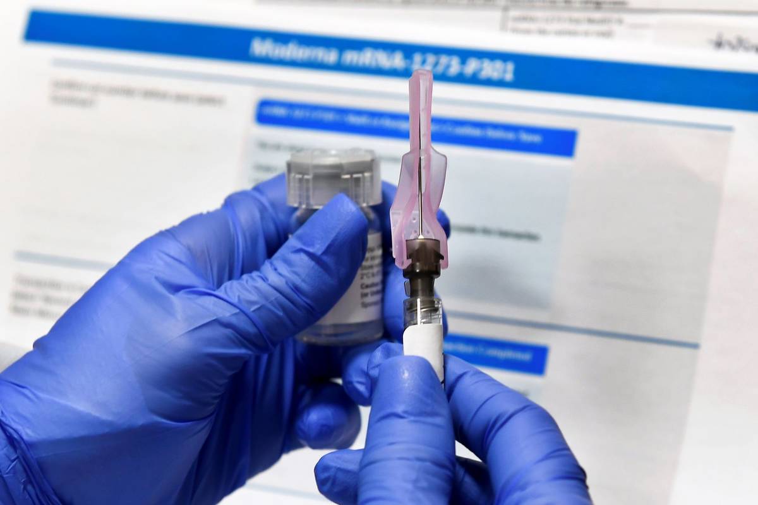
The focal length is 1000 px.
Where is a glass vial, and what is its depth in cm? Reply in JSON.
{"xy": [365, 192], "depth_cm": 23.2}
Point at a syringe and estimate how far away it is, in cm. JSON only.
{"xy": [421, 228], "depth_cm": 21.5}
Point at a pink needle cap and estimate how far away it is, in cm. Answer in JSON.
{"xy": [418, 178], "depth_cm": 21.5}
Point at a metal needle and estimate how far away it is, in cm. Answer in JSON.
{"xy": [420, 185], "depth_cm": 21.5}
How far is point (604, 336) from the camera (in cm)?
27.5
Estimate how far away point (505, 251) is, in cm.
28.4
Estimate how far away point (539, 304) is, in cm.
28.1
